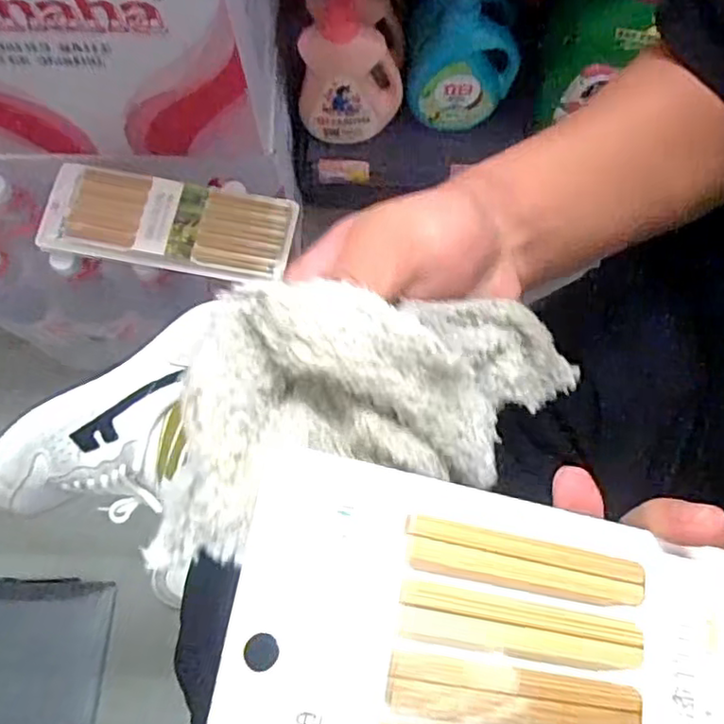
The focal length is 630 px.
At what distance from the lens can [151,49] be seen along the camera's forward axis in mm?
626

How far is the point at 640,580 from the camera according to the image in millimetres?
196

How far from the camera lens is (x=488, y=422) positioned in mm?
251

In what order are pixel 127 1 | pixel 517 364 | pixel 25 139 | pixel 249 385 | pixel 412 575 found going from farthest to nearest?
pixel 25 139
pixel 127 1
pixel 517 364
pixel 249 385
pixel 412 575

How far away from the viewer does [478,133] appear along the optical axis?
96.9 cm

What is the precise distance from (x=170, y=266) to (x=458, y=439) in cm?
55.1

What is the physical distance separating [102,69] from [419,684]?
67.6cm

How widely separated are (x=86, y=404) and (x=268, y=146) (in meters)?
0.41

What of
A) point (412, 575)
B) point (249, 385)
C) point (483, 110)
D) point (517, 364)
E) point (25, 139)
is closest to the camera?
point (412, 575)

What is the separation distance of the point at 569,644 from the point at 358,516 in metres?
0.07

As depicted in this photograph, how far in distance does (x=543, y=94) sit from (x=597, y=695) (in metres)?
0.88

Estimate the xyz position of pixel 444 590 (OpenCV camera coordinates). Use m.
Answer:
(0.023, 0.064, 0.178)

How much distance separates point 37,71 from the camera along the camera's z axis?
0.65m

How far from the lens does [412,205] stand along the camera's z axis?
0.24 meters

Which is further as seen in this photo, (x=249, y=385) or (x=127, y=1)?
(x=127, y=1)

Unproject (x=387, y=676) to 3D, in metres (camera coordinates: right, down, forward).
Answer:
(0.007, 0.082, 0.166)

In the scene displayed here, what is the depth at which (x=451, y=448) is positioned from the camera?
23.2cm

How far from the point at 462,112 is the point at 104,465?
726mm

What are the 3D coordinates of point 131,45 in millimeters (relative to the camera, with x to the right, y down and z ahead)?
(-224, -308, 619)

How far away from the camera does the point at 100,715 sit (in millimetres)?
947

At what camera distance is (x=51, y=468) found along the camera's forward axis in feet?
1.61

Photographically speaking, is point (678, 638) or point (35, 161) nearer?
point (678, 638)
